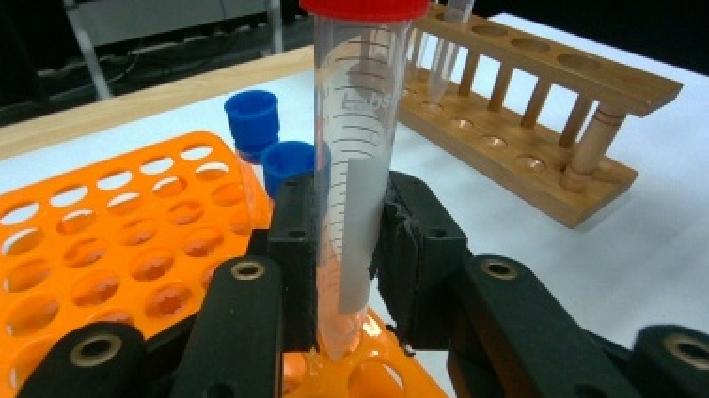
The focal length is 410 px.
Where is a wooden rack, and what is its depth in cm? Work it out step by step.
Pixel: (557, 169)
Edges: (504, 186), (552, 42)
Size in pixels = √((552 − 504)² + (186 − 42)²) = 152 px
Actual size ≈ 9.2 cm
Distance = focal length × actual size ÷ size in pixels = 410 × 9.2 ÷ 152 = 24.8 cm
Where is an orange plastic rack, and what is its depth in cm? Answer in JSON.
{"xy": [106, 241], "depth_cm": 17.9}
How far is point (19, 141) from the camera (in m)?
0.36
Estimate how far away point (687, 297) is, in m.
0.21
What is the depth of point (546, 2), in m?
0.92
